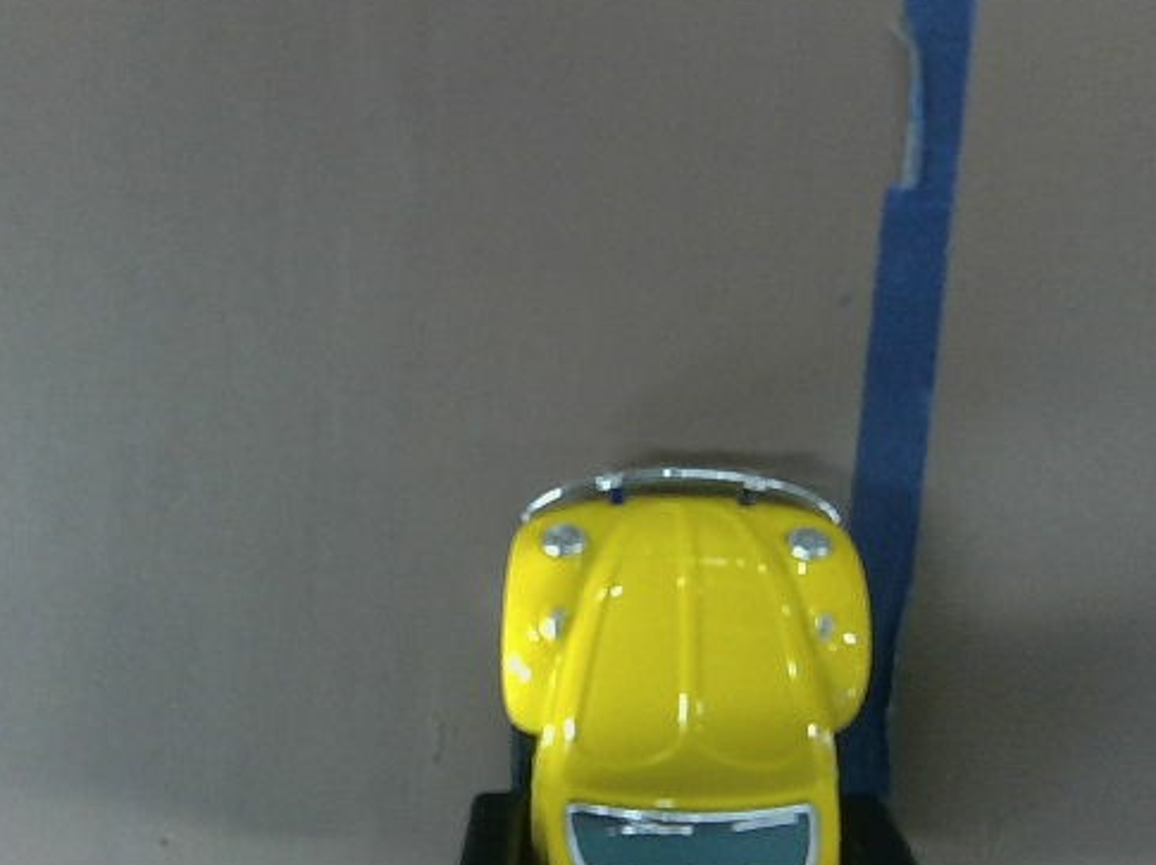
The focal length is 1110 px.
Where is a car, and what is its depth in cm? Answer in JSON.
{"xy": [687, 604], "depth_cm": 13.7}
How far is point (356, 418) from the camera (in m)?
0.159
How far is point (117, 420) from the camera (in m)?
0.158
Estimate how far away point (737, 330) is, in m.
0.158
